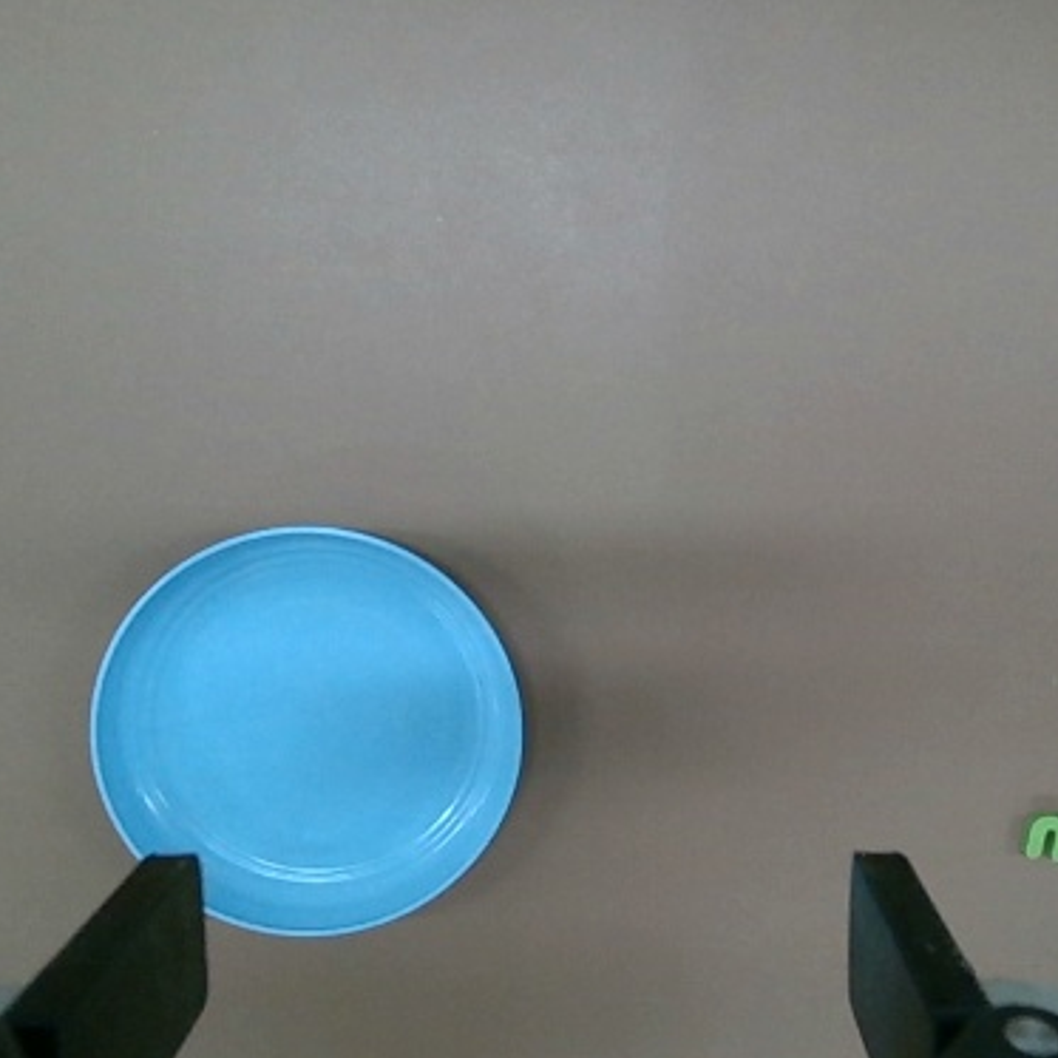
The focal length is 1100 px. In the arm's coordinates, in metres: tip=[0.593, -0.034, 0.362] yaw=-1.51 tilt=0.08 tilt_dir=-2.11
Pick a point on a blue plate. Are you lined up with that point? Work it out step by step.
Blue plate: pixel (304, 730)
Where the gripper would land: (523, 487)
Error right in the image: about -0.110 m
Error up in the image: about -0.115 m
Image right, in the arm's axes = (cos(yaw), sin(yaw)) = (cos(-1.51), sin(-1.51)) = (0.061, -0.998)
Image up, in the arm's axes = (-sin(yaw), cos(yaw)) = (0.998, 0.061)
Move = error right * image right + error up * image up = -0.110 * (0.061, -0.998) + (-0.115) * (0.998, 0.061) = (-0.121, 0.103) m
Goal = tip + move = (0.593, -0.034) + (-0.121, 0.103) = (0.472, 0.069) m
Length of the move = sqrt((-0.121)^2 + 0.103^2) = 0.159 m
Lined up (within 0.02 m)? 0.159 >= 0.02, so no
